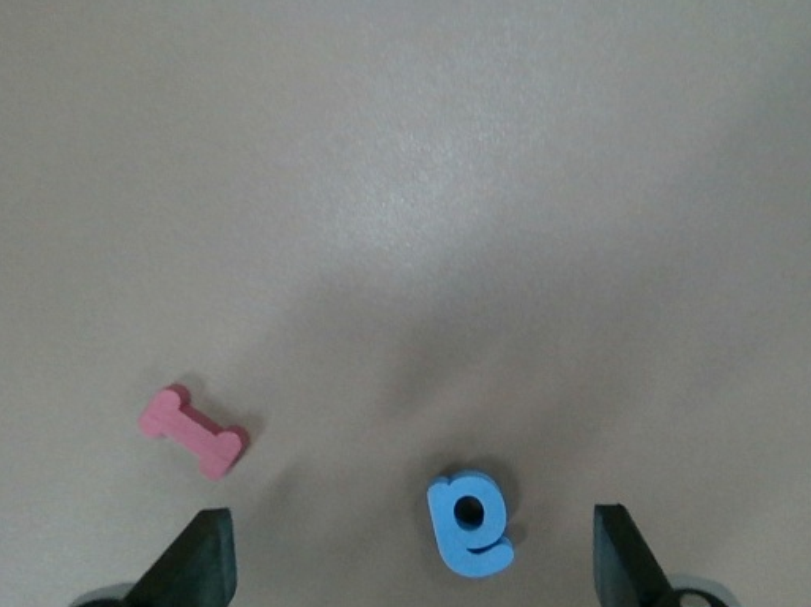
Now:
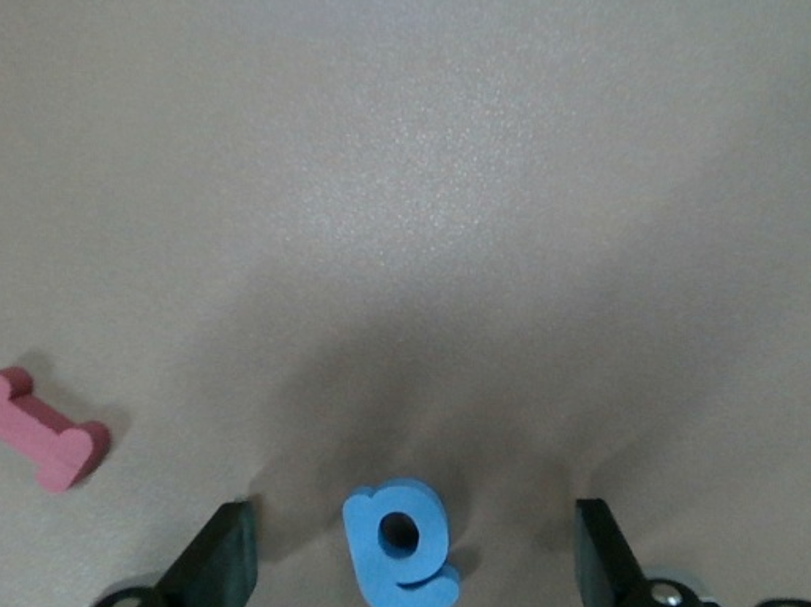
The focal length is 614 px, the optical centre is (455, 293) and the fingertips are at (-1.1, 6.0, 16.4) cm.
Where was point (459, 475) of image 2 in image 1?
[512, 466]
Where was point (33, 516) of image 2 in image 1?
[200, 496]
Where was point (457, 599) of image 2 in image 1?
[512, 561]
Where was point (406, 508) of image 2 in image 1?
[475, 492]
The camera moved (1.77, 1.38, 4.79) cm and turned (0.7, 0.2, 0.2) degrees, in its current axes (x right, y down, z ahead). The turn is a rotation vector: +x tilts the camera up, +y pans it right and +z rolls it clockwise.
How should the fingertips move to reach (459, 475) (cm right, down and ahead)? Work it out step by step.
Same point in image 1: (512, 466)
Lens distortion: small
With the camera's turn undone = (512, 466) rotated by (-0.7, -0.2, -0.2) degrees = (511, 474)
Disparity in x = 511 - 459 = 52 px
Pixels from centre = 511 - 455 = 56 px
Depth = (focal length * move right - pixels from centre * move ahead) / disparity = (614 * 1.77 - 56 * 4.79) / 52 = (1086.78 - 268.24) / 52 = 818.54 / 52 = 15.7 cm
Right of the camera = (x - centre x) * depth / focal length = (459 - 455) * 15.7 / 614 = 0.1 cm
Down from the camera = (y - centre y) * depth / focal length = (475 - 293) * 15.7 / 614 = 4.7 cm
From the fingertips = (right, down, depth) - fingertips = (0.1, 4.7, 15.7) - (-1.1, 6.0, 16.4) = (1.2, -1.3, -0.7) cm
Between the fingers? maybe
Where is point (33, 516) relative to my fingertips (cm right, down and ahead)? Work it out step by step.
Same point in image 1: (200, 496)
Lens distortion: small
With the camera's turn undone = (200, 496) rotated by (-0.7, -0.2, -0.2) degrees = (197, 506)
Disparity in x = 197 - 33 = 164 px
Pixels from centre = 197 - 455 = -258 px
Depth = (focal length * move right - pixels from centre * move ahead) / disparity = (614 * 1.77 - (-258) * 4.79) / 164 = (1086.78 - (-1235.82)) / 164 = 2322.6 / 164 = 14.2 cm
Right of the camera = (x - centre x) * depth / focal length = (33 - 455) * 14.2 / 614 = -9.8 cm
Down from the camera = (y - centre y) * depth / focal length = (516 - 293) * 14.2 / 614 = 5.2 cm
From the fingertips = (right, down, depth) - fingertips = (-9.8, 5.2, 14.2) - (-1.1, 6.0, 16.4) = (-8.7, -0.8, -2.2) cm
Between the fingers? no
